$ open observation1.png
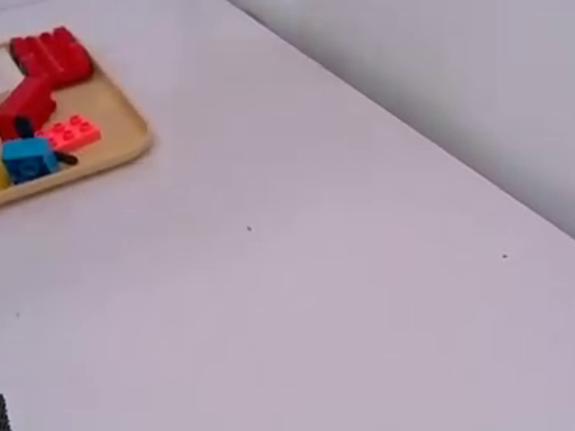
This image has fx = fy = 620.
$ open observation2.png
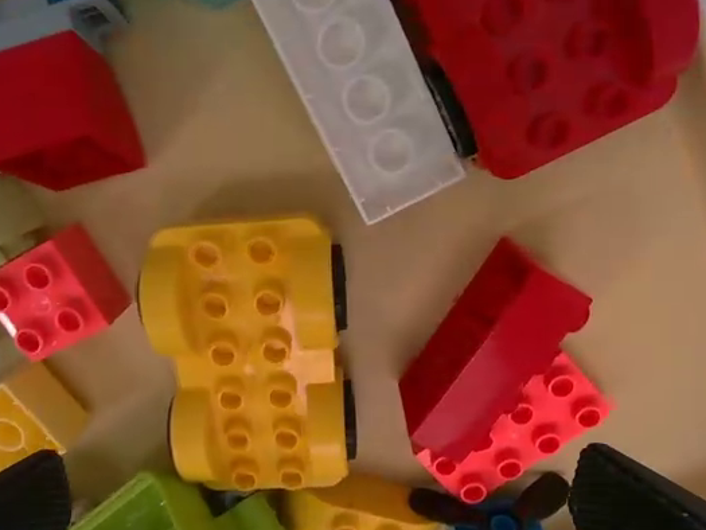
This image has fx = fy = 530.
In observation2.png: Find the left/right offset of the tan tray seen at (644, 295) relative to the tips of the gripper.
Right 10.8 centimeters

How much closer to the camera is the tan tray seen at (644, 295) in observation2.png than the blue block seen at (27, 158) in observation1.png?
27.6 centimeters

